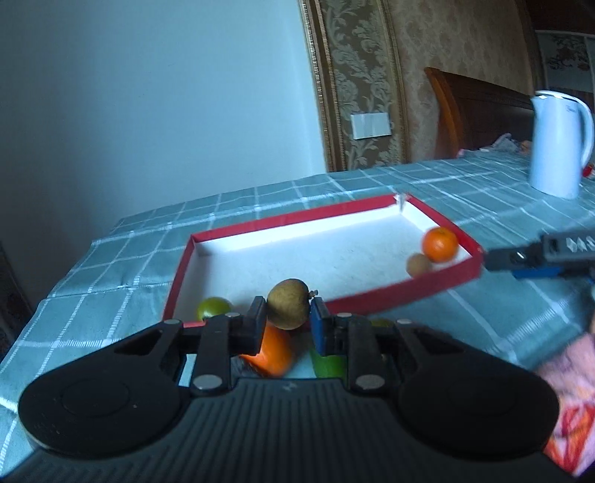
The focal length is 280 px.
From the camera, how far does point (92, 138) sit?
2.157 ft

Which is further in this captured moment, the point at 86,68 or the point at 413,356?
the point at 86,68

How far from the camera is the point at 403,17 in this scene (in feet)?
2.87

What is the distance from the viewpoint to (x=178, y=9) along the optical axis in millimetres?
613

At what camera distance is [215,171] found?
2.796 ft

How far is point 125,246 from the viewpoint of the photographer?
47.3 cm

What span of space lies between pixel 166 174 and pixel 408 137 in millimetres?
963

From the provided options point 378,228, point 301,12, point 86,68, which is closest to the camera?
point 378,228

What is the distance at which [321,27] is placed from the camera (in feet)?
2.38

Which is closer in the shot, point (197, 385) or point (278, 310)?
point (197, 385)

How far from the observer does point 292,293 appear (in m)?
0.15

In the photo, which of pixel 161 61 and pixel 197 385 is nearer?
pixel 197 385

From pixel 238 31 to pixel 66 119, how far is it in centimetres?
62.2

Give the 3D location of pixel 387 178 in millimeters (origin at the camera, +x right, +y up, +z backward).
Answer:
(231, 137, -614)

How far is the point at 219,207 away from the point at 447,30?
58.74 inches

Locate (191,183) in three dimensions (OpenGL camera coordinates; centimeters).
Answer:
(-31.0, 16.9, -83.4)

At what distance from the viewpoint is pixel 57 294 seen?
1.092ft

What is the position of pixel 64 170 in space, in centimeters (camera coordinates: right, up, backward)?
(-70.7, 20.8, -64.3)

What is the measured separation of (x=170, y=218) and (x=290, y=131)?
0.53m

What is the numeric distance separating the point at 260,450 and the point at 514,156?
1123 mm

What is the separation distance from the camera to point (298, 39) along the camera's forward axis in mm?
758

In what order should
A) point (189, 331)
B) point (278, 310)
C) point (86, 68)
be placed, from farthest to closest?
point (86, 68) > point (278, 310) > point (189, 331)

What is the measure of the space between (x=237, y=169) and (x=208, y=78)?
0.32 metres
